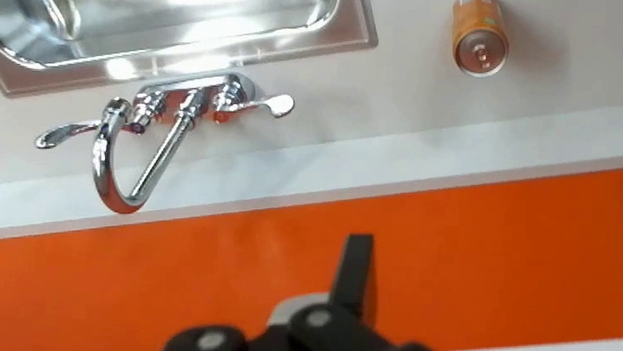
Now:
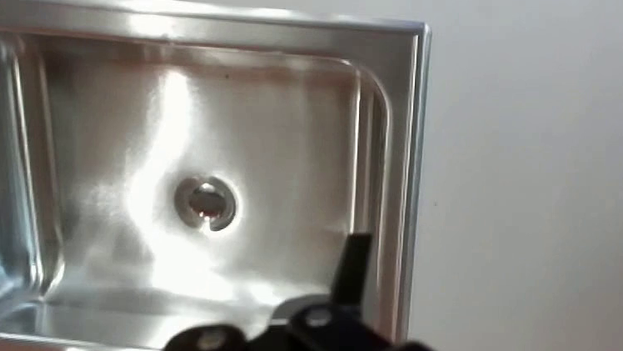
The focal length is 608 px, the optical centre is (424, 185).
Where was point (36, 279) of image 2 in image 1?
[59, 23]
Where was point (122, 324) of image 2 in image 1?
[143, 38]
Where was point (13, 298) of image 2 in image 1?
[46, 38]
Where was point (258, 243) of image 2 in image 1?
out of view
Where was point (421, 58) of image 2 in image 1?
out of view
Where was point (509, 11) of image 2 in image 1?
out of view
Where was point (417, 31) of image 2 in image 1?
out of view
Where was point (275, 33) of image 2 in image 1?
out of view
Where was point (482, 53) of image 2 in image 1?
out of view
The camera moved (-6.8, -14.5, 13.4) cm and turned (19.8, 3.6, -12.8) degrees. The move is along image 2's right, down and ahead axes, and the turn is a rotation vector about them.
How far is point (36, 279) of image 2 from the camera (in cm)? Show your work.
In image 1: (59, 23)
Lens distortion: small
Without the rotation = (59, 23) rotated by (-19.8, -3.6, 12.8) degrees = (48, 154)
Parallax in y = 154 − 279 = -125 px
Pixels from centre = 154 − 185 = -31 px
Depth = (focal length × move down − pixels from centre × move ahead) ÷ parallax = (608 × (-14.5) − (-31) × 13.4) ÷ (-125) = (-8816 − (-415.4)) ÷ (-125) = -8400.6 ÷ (-125) = 67.2 cm
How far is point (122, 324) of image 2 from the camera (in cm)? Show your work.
In image 1: (143, 38)
Lens distortion: small
Without the rotation = (143, 38) rotated by (-19.8, -3.6, 12.8) degrees = (124, 186)
Parallax in y = 186 − 324 = -138 px
Pixels from centre = 186 − 185 = 1 px
Depth = (focal length × move down − pixels from centre × move ahead) ÷ parallax = (608 × (-14.5) − 1 × 13.4) ÷ (-138) = (-8816 − 13.4) ÷ (-138) = -8829.4 ÷ (-138) = 64.0 cm
